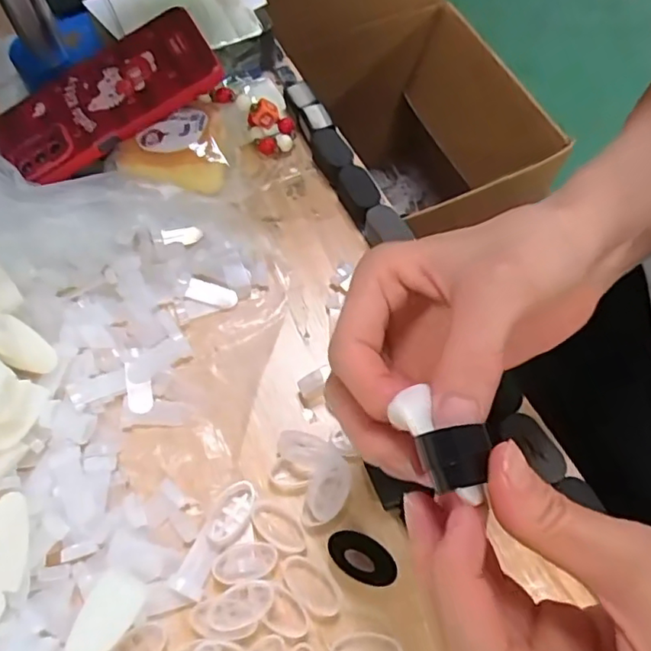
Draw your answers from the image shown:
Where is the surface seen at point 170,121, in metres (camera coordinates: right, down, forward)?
(-0.103, -0.135, 0.367)

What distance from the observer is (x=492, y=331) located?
192mm

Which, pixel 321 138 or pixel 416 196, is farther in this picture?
pixel 416 196

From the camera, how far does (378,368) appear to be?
0.661 ft

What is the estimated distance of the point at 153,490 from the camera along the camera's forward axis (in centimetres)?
29.9

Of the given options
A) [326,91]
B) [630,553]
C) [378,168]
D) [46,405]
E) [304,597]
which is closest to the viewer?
[630,553]

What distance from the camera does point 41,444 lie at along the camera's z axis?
0.993 ft

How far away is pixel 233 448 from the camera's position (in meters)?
0.31

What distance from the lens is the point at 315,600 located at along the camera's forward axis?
0.912 ft

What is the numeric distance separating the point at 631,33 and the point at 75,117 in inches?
69.98

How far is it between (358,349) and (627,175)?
0.490 feet

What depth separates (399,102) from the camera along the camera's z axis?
1.08m

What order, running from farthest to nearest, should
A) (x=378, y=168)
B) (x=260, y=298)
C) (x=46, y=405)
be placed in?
(x=378, y=168), (x=260, y=298), (x=46, y=405)

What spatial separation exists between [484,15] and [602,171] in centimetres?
150.2

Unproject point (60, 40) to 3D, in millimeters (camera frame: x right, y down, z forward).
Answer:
(-198, -214, 408)

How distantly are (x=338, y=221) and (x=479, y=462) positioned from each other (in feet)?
0.79

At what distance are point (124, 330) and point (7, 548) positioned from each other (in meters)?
0.13

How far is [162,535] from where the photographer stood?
0.946 feet

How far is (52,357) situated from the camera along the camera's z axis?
0.32 meters

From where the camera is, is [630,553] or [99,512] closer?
[630,553]

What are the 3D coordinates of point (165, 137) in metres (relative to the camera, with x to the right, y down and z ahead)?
(-0.105, -0.123, 0.362)

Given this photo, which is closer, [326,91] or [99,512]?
[99,512]

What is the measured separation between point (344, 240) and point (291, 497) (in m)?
0.17
